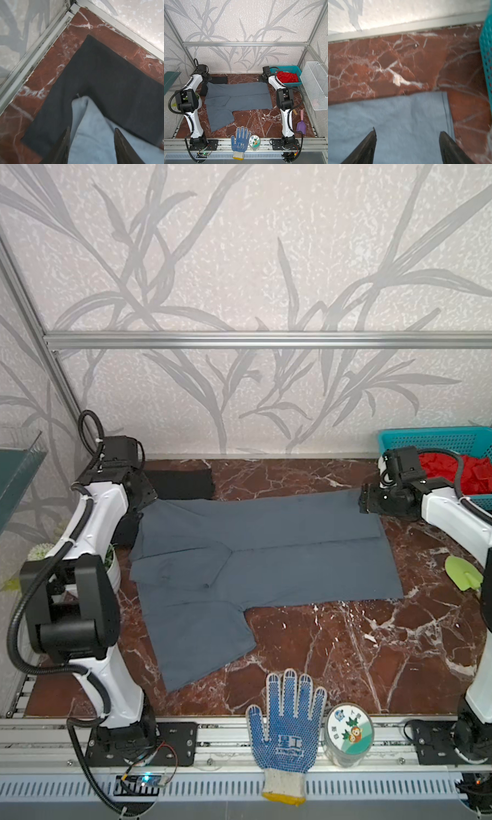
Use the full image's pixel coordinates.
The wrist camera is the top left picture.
* **the folded black t-shirt at [110, 85] approach depth from the jaw tips:** 10.8 centimeters
* **sideways alignment to the folded black t-shirt at [110, 85]:** right by 4.1 centimeters
